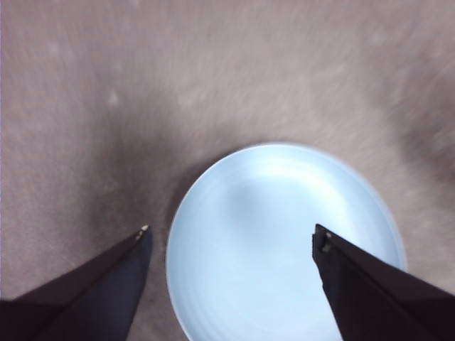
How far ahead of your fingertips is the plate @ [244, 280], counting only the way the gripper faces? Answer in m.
0.111 m
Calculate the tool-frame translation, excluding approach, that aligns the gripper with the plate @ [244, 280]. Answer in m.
0.010 m right / 0.113 m down
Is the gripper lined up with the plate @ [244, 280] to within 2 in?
no
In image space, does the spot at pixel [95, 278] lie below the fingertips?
yes
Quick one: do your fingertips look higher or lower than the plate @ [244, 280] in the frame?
higher
